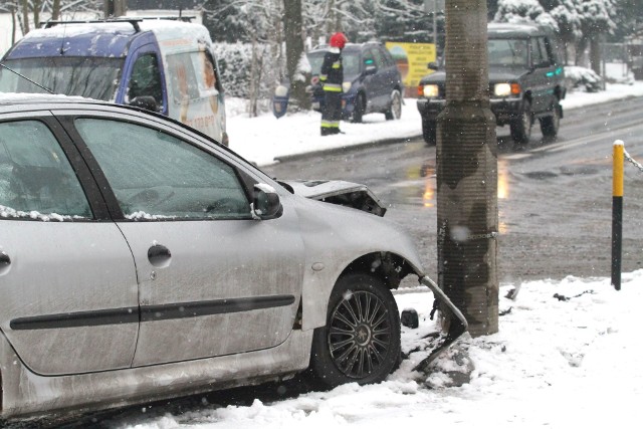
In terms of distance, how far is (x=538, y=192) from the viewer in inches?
623

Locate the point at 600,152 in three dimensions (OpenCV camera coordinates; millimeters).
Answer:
(4891, -1093, 21047)

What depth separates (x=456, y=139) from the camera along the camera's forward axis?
698 centimetres

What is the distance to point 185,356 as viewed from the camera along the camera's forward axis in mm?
5387

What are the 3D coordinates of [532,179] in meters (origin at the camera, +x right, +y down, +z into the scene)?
(3.04, -0.51, 17.27)

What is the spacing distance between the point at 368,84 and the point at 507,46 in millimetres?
4865

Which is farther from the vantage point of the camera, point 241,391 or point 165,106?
point 165,106

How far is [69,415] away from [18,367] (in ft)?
1.39

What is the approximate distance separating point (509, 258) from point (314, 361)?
5231 mm

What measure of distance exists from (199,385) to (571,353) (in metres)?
2.42

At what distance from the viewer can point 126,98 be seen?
42.1 ft

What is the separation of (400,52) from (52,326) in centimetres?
3365

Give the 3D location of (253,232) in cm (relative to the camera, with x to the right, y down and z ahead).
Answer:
(-32, 9, 565)

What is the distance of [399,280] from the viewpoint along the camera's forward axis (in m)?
6.57

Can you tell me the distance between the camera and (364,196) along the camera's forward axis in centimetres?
671

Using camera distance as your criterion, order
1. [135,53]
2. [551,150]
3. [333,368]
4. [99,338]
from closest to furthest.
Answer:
[99,338]
[333,368]
[135,53]
[551,150]

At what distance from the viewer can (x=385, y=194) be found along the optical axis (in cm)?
1555

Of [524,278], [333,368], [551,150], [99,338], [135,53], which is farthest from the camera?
[551,150]

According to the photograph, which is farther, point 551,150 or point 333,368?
point 551,150

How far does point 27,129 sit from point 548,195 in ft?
36.9

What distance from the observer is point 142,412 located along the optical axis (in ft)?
18.7

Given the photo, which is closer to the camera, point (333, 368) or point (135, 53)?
point (333, 368)

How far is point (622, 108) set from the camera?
33312mm
